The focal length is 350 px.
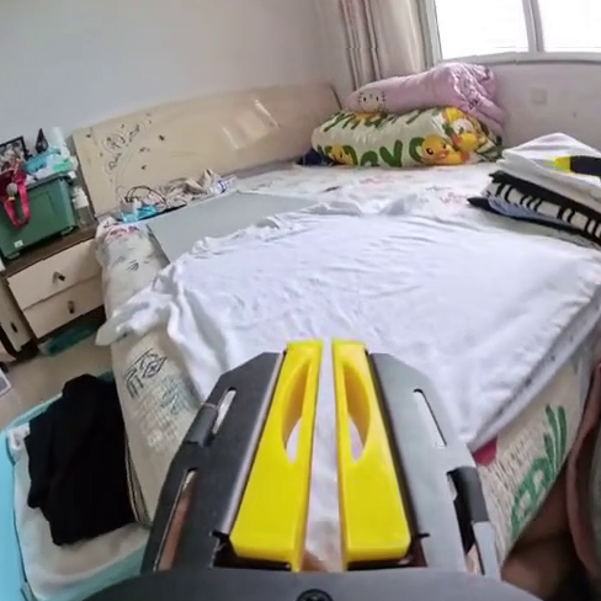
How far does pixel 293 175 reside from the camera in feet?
7.000

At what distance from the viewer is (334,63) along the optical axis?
2.709 meters

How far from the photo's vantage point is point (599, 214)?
603 mm

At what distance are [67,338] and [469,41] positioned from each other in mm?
3373

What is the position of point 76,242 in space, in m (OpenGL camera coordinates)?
(-1.294, 0.360, -1.768)

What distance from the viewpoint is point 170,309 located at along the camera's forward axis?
1.828ft

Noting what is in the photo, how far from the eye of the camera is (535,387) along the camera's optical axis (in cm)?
30.7

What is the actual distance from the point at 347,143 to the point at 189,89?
1.345m

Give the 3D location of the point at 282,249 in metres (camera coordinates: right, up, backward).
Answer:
(-0.039, 0.110, -0.739)

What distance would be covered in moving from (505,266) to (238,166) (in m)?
2.548

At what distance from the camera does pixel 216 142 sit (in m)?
2.536

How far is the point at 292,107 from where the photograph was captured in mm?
2775

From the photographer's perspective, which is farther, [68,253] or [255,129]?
[255,129]

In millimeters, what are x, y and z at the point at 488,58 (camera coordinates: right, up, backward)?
(1192, 1628, -1763)

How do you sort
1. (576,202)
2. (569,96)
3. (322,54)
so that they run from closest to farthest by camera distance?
(576,202)
(569,96)
(322,54)

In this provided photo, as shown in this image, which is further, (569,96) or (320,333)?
(569,96)

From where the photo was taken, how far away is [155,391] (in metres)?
0.402

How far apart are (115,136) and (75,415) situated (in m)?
2.226

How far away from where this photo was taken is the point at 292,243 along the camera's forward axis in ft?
2.497

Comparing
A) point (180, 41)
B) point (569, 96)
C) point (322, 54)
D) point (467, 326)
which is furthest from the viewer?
point (322, 54)

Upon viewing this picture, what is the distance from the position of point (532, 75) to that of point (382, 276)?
2139 millimetres

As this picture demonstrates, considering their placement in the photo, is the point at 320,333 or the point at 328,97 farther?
the point at 328,97

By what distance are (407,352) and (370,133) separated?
1993mm
